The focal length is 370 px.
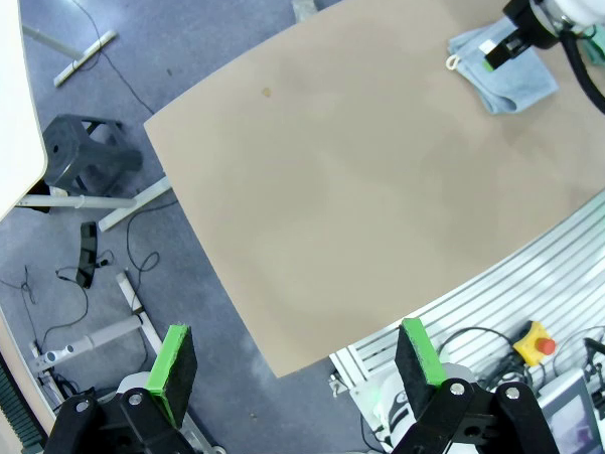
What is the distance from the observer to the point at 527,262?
0.729 metres

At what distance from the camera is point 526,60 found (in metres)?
0.591

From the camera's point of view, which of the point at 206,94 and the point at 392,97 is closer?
the point at 392,97

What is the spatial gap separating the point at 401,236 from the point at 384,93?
0.266 m

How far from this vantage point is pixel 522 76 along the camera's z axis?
59.4cm

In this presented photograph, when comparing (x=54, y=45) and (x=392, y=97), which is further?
(x=54, y=45)

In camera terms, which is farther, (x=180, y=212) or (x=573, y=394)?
(x=180, y=212)

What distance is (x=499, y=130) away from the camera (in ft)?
1.993

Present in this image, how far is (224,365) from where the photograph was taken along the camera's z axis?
164.4 cm

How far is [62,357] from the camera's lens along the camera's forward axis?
100.4 cm

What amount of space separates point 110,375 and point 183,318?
65.2 centimetres

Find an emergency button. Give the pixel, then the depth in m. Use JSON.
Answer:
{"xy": [540, 343], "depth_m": 0.654}

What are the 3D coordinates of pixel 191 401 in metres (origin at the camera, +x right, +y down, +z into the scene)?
(-0.569, 0.898, 1.678)

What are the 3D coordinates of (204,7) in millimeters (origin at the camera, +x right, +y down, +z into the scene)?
(-501, -1141, 1612)

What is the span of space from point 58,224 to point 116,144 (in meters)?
0.625

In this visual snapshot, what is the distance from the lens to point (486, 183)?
0.614 meters

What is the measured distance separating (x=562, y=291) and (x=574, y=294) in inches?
1.63

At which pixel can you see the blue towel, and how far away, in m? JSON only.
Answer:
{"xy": [513, 73], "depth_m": 0.597}

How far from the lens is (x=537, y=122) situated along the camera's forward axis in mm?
594
